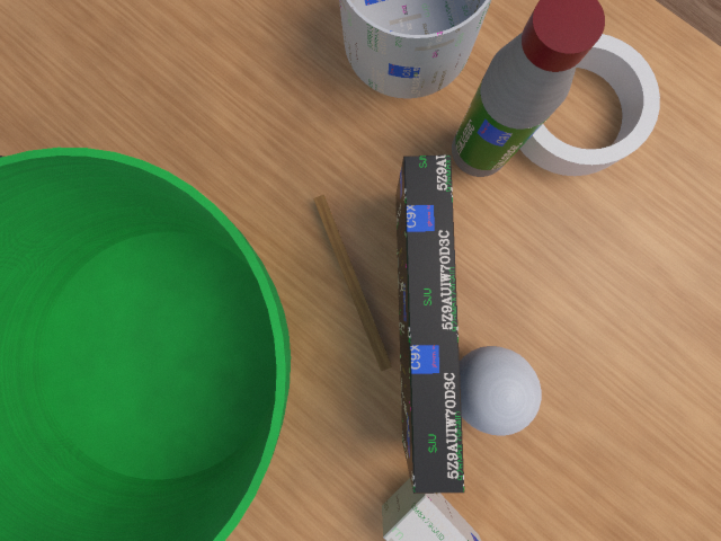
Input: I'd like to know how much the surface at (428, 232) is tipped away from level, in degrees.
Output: 0
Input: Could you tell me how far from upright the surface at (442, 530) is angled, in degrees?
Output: 90
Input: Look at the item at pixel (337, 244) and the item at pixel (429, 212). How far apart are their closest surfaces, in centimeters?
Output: 0.6
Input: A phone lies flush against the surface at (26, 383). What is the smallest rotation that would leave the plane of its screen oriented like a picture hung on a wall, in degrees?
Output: 15
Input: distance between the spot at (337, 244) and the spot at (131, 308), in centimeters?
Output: 16.4
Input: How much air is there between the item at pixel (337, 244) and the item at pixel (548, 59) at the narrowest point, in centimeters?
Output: 10.2
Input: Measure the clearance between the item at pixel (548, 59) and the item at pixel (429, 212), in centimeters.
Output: 3.0
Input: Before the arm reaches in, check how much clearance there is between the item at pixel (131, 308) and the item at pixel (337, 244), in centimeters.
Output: 4.9
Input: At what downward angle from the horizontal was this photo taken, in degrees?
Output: 85
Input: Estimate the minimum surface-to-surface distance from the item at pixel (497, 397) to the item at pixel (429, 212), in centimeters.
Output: 0.5
